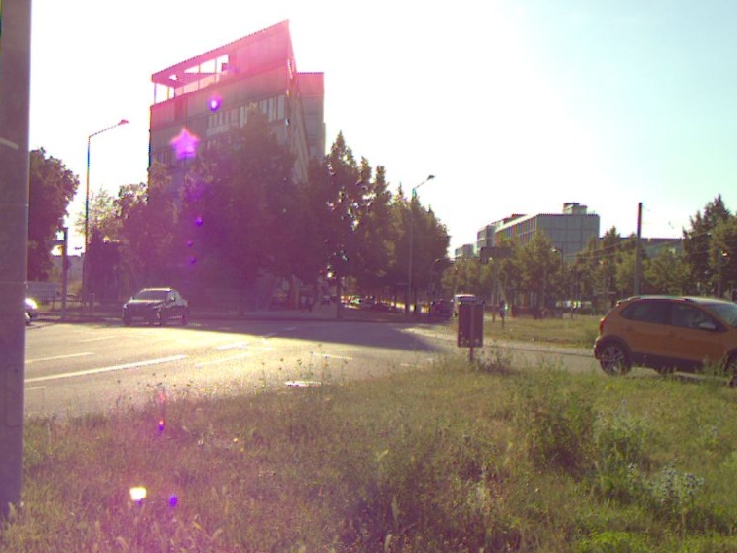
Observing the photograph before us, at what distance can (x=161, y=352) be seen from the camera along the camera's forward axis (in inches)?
693

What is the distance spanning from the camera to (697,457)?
24.2 ft

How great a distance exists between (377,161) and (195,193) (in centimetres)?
1538

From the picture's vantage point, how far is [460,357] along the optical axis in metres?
15.5

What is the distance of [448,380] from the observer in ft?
38.0

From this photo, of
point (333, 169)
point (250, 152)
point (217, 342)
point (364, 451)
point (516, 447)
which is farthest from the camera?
point (333, 169)

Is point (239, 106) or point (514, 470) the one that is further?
point (239, 106)

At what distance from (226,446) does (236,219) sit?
54458 millimetres

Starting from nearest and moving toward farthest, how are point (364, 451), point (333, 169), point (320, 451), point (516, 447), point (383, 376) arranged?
1. point (364, 451)
2. point (320, 451)
3. point (516, 447)
4. point (383, 376)
5. point (333, 169)

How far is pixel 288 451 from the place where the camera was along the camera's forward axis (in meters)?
6.05

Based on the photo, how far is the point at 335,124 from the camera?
70297mm

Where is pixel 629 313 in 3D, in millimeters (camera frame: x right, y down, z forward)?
(4603, 648, 18645)

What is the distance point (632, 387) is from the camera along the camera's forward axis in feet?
40.0

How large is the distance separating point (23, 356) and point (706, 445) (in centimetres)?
1164

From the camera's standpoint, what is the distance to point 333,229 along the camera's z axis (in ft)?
219

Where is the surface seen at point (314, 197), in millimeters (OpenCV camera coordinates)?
(-3838, -5258, 66949)

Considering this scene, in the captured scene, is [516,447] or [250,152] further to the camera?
[250,152]

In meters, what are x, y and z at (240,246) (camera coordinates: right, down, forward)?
(-8.06, -1.79, 60.08)

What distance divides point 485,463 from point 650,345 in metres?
12.7

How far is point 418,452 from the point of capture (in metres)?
5.04

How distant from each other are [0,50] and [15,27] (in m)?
0.13

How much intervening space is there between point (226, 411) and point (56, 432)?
1.87 meters

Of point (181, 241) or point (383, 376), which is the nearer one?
point (383, 376)
